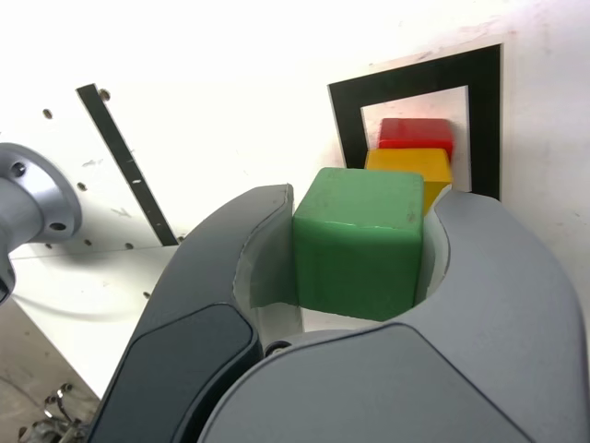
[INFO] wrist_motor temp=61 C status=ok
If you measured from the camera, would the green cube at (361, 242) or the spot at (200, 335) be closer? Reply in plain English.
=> Comparing how far the green cube at (361, 242) and the spot at (200, 335) are from the camera, the nearer is the spot at (200, 335).
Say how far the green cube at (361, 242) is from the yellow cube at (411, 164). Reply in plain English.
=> As the crow flies, the green cube at (361, 242) to the yellow cube at (411, 164) is 3.8 inches.
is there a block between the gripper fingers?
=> Yes, a green block is between the fingers.
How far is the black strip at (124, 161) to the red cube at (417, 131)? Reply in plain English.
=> The distance of the black strip at (124, 161) from the red cube at (417, 131) is about 9.1 inches.
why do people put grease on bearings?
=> Grease reduces friction and wear between the moving parts.
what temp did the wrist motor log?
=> The wrist motor logged 61 C.
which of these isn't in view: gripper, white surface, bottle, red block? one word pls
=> Bottle
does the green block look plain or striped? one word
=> Plain
